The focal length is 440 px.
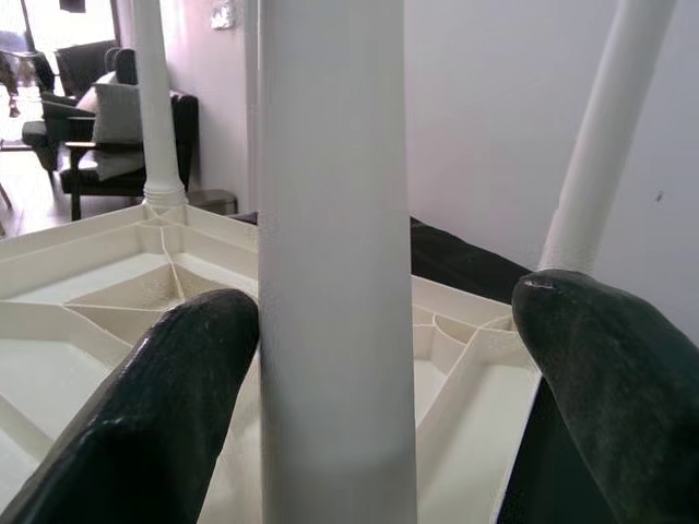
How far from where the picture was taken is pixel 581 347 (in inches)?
2.91

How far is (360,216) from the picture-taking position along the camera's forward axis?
8.7 cm

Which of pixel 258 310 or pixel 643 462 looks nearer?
pixel 643 462

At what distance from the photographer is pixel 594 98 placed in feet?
0.88

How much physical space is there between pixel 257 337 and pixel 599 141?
0.26 m

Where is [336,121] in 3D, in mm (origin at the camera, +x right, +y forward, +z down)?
(-3, 86, -26)

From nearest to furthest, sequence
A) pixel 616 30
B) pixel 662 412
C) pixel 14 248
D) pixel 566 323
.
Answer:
pixel 662 412 → pixel 566 323 → pixel 616 30 → pixel 14 248

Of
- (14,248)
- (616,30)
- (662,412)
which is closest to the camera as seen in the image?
(662,412)

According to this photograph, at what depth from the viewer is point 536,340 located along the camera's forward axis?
9.0 centimetres

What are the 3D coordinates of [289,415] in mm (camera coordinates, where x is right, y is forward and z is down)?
(-12, 86, 32)

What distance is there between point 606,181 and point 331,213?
25.7 cm

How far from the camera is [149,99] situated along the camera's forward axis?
44.7 centimetres

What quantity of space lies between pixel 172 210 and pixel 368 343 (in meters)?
0.46

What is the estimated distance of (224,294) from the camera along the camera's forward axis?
90 millimetres

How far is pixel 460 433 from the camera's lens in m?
0.23

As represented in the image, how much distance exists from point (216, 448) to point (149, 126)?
461 mm

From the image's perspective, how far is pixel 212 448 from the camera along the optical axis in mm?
71

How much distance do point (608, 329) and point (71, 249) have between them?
445 millimetres

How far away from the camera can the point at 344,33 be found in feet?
0.28

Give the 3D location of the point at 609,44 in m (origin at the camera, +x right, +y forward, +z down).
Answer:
(0.152, 0.259, -0.124)

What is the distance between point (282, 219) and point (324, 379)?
0.106ft

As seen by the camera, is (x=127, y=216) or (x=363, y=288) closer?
(x=363, y=288)

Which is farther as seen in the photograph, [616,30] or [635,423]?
[616,30]
